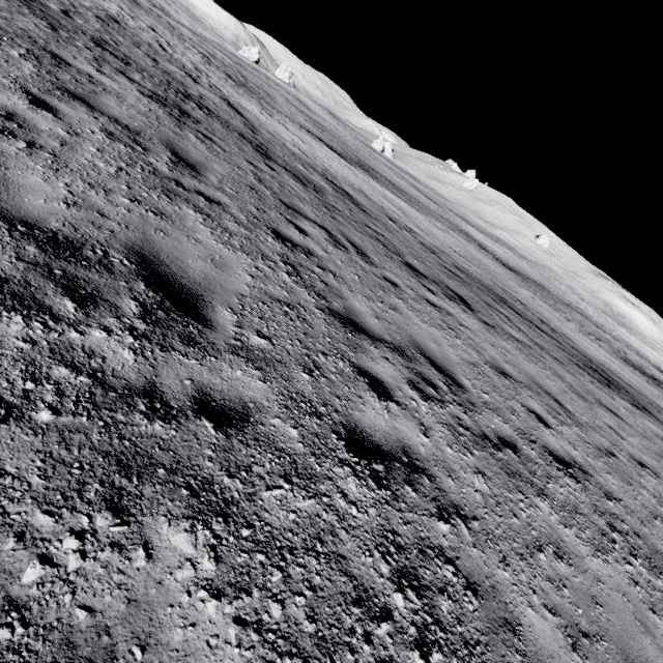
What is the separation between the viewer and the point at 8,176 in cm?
303

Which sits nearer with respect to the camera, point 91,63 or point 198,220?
point 198,220

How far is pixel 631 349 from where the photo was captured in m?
41.8

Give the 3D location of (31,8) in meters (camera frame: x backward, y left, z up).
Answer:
(-8.32, 7.53, 8.10)

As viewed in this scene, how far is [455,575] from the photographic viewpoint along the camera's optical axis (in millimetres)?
2469

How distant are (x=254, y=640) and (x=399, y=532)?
128 cm

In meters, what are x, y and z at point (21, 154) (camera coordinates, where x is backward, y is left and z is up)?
(-3.38, 3.16, 1.80)

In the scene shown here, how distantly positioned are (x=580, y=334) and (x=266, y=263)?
24839 mm

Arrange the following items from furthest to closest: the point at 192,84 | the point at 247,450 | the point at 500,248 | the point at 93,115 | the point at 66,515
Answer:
the point at 500,248, the point at 192,84, the point at 93,115, the point at 247,450, the point at 66,515

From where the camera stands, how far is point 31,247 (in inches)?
101

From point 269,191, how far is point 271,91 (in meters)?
41.9

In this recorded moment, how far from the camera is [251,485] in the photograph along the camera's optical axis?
83.0 inches

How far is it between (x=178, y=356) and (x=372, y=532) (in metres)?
1.93

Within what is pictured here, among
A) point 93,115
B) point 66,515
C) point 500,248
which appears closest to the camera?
point 66,515

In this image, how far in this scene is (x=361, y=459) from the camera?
112 inches

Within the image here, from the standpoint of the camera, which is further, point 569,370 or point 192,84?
point 192,84

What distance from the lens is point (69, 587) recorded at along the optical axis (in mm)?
1345

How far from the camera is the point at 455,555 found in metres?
2.63

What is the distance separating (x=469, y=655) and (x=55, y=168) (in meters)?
5.56

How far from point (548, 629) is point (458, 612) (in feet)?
3.25

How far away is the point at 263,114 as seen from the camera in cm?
1878

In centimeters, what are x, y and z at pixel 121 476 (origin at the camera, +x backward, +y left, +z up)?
(-174, 110, -76)

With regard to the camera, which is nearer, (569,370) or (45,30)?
(45,30)
